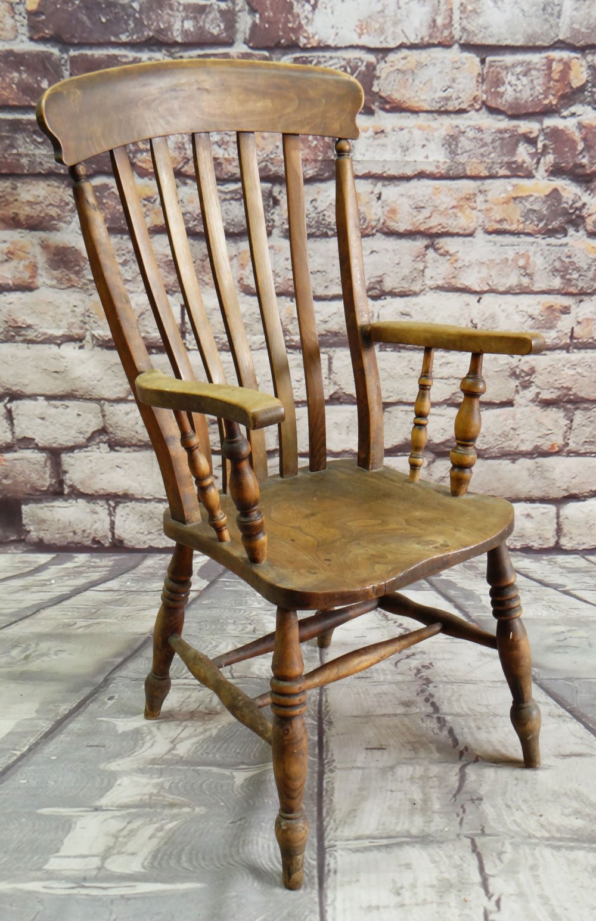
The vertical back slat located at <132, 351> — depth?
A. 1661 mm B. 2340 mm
A.
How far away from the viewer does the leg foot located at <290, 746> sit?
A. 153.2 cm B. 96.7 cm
A.
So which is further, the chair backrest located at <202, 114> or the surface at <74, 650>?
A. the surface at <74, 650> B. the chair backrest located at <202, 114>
A.
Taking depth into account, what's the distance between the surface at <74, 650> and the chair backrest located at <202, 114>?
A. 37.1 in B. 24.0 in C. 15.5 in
A.
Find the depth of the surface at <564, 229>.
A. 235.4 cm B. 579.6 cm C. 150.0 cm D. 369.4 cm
A.
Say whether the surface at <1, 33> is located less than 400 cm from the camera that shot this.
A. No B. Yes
B.
